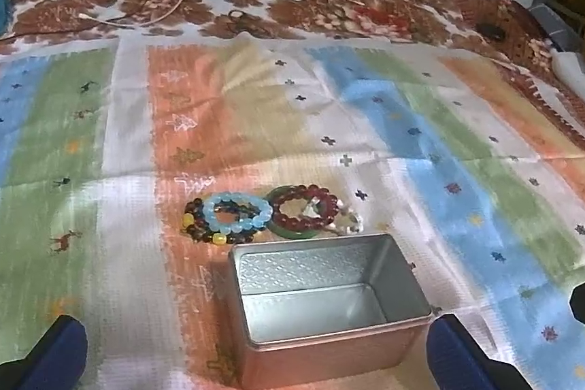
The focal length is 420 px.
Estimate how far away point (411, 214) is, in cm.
46.2
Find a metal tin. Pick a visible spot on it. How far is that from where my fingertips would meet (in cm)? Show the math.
Where the fingertips would meet: at (256, 312), depth ≈ 13.1 cm
Metal tin: at (328, 354), depth ≈ 27.7 cm
Forward = object depth - fingertip depth = 27.7 - 13.1 = 14.6 cm
Right of the fingertips ≈ 5.1 cm
Down from the fingertips ≈ 7.1 cm
Straight-line distance = √(forward² + right² + down²) = √(14.6² + 5.1² + 7.1²) = 17.0 cm
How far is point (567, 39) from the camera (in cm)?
99.9
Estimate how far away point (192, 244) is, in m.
0.403
